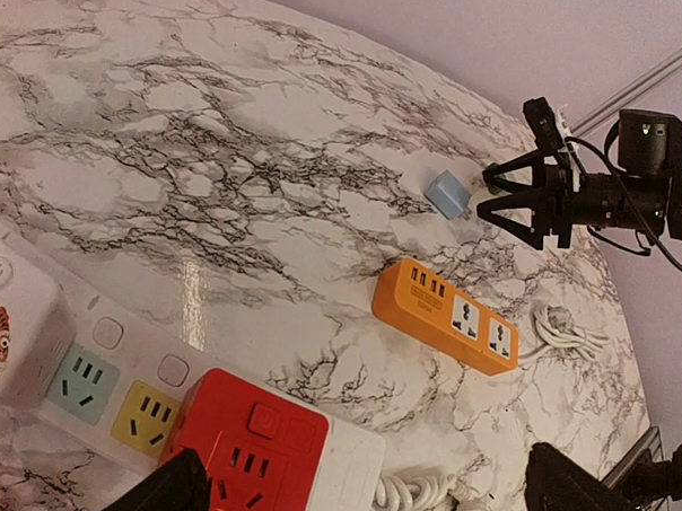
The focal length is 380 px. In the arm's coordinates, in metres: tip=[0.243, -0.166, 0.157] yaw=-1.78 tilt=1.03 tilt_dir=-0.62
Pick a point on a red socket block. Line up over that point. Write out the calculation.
Red socket block: pixel (259, 442)
Spot straight below the gripper: (280, 465)
Error right in the picture ~ -0.009 m
Error up in the picture ~ 0.008 m
Picture right, in the arm's axes = (cos(yaw), sin(yaw)) = (cos(-1.78), sin(-1.78)) = (-0.208, -0.978)
Picture up, in the arm's axes = (-sin(yaw), cos(yaw)) = (0.978, -0.208)
Move = error right * picture right + error up * picture up = -0.009 * (-0.208, -0.978) + 0.008 * (0.978, -0.208) = (0.010, 0.007) m
New position = tip + move = (0.243, -0.166) + (0.010, 0.007) = (0.253, -0.159) m
Distance to move = sqrt(0.010**2 + 0.007**2) = 0.012 m
Lined up before moving (within 0.02 m)? 0.012 < 0.02, so yes
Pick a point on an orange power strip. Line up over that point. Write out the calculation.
Orange power strip: pixel (414, 300)
Spot straight below the gripper: (280, 465)
Error right in the picture ~ 0.128 m
Error up in the picture ~ 0.124 m
Picture right, in the arm's axes = (cos(yaw), sin(yaw)) = (cos(-1.78), sin(-1.78)) = (-0.208, -0.978)
Picture up, in the arm's axes = (-sin(yaw), cos(yaw)) = (0.978, -0.208)
Move = error right * picture right + error up * picture up = 0.128 * (-0.208, -0.978) + 0.124 * (0.978, -0.208) = (0.095, -0.151) m
New position = tip + move = (0.243, -0.166) + (0.095, -0.151) = (0.338, -0.317) m
Distance to move = sqrt(0.095**2 + (-0.151)**2) = 0.178 m
Lined up before moving (within 0.02 m)? 0.178 >= 0.02, so no
